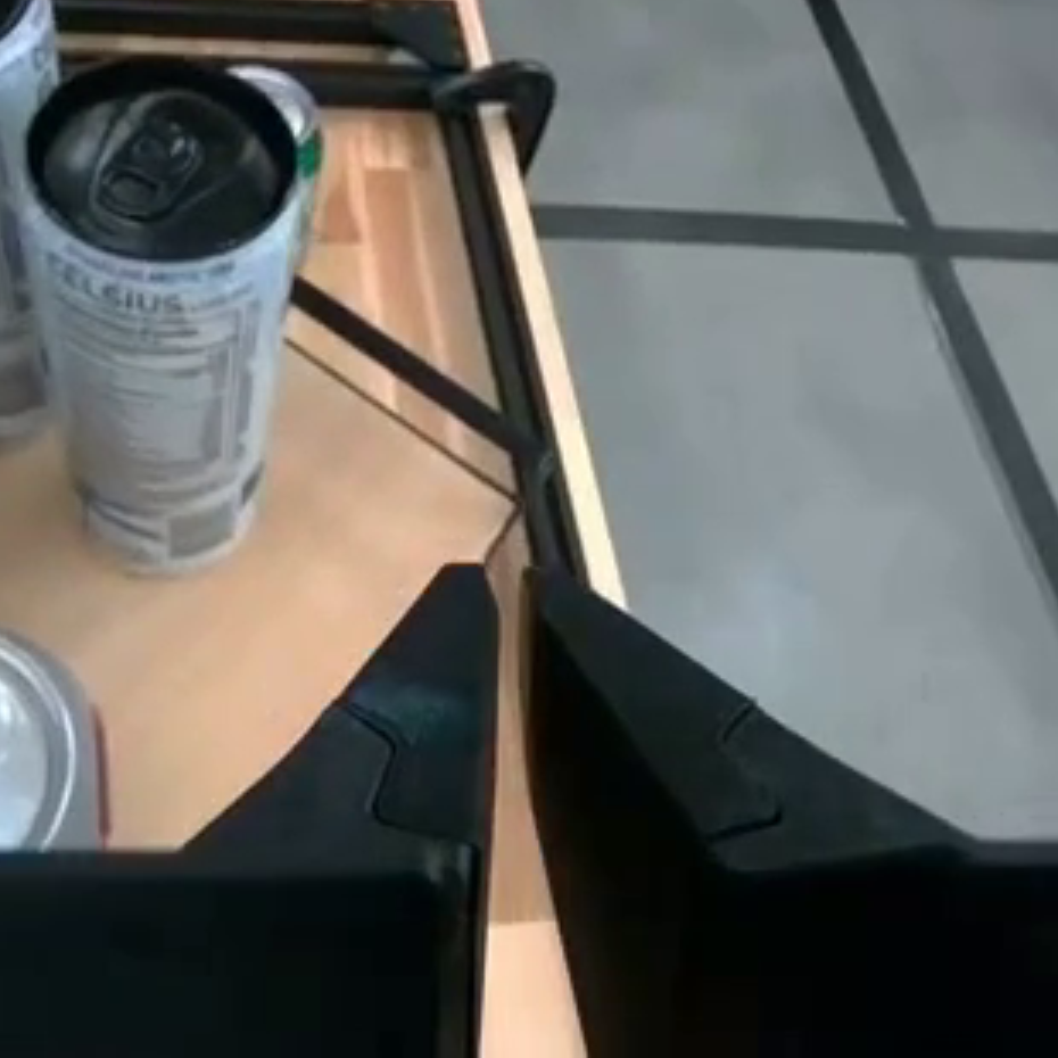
> Before I do anything, I need to know how wide the tall silver can near (162, 209) is.
(1) 25 millimetres
(2) 50 millimetres
2
> What is the distance between the camera and the tall silver can near (162, 209)?
(1) 41 millimetres
(2) 123 millimetres
(3) 71 millimetres
(4) 212 millimetres
4
